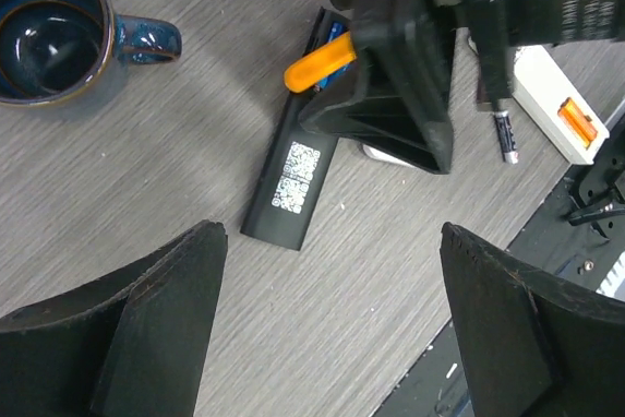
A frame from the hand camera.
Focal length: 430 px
- fingertips → the black remote at pixel (289, 181): 11 cm
- fingertips → the blue mug at pixel (47, 18): 18 cm
- fingertips → the white remote at pixel (560, 110): 27 cm
